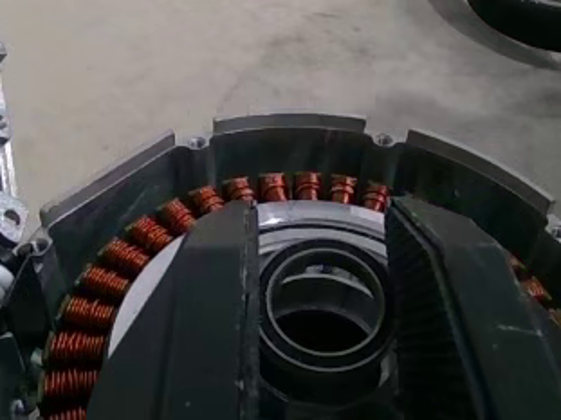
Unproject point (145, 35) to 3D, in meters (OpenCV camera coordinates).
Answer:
(-0.037, -0.048, 0.188)

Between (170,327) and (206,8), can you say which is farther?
(206,8)

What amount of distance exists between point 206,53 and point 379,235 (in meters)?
0.089

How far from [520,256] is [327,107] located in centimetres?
6.8

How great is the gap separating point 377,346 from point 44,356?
4.7 cm

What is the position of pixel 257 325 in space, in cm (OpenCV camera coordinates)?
(-0.3, 1.2, 7.4)

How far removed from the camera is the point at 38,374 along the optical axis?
101 millimetres

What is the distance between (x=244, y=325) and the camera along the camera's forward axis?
0.236ft

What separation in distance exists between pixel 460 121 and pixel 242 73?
56 millimetres

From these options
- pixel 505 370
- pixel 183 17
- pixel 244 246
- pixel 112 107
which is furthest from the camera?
pixel 183 17

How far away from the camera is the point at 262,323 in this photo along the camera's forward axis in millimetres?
97

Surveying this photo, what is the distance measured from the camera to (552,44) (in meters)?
0.192

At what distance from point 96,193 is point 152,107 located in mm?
57

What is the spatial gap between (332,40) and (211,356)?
14.2 centimetres

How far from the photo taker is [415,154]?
0.125m

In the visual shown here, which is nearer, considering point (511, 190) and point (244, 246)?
point (244, 246)

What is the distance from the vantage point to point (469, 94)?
180 millimetres

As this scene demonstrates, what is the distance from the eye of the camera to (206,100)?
171mm

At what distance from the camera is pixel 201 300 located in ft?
0.249

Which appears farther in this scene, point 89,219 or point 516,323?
point 89,219

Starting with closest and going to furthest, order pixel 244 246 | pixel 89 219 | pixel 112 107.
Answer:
pixel 244 246
pixel 89 219
pixel 112 107

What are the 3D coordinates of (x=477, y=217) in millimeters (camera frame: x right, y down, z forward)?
(35, 1, 127)

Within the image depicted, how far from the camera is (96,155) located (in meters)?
0.154
